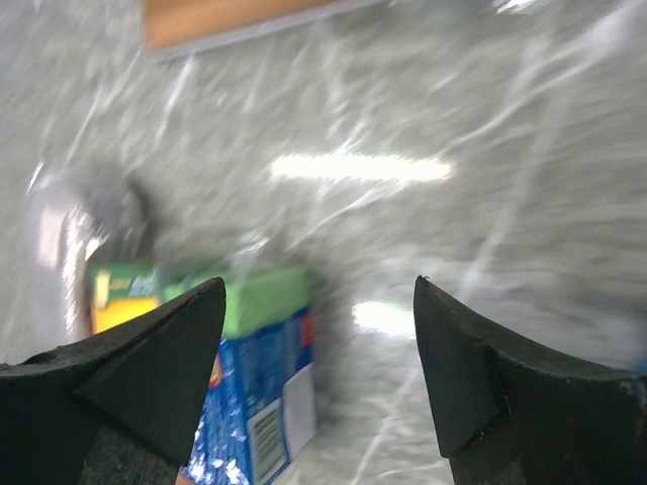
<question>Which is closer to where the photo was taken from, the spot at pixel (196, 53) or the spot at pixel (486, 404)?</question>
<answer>The closer one is the spot at pixel (486, 404).</answer>
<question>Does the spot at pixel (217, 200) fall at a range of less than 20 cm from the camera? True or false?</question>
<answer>false</answer>
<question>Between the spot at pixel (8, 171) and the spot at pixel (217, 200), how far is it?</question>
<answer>About 29.8 cm.</answer>
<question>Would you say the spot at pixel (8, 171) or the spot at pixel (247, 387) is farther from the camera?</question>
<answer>The spot at pixel (8, 171), by depth.</answer>
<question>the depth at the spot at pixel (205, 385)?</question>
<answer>Maybe 12.8 cm.</answer>
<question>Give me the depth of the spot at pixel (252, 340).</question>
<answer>Close to 21.5 cm.</answer>
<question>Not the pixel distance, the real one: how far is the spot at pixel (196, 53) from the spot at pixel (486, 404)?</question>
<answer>Straight line: 30.8 cm.</answer>
